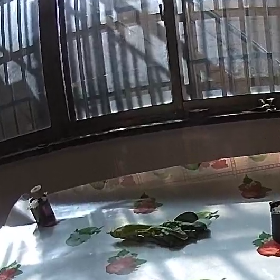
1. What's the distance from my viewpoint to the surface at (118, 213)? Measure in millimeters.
Roughly 786 mm
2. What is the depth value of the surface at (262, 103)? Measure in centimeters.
Roughly 143.2 cm
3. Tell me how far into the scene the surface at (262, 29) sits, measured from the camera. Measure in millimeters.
Roughly 1428 mm
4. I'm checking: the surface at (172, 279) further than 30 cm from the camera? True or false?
True
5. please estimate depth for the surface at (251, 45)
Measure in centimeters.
Roughly 145.0 cm
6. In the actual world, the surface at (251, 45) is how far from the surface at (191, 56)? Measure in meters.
Roughly 0.288 m
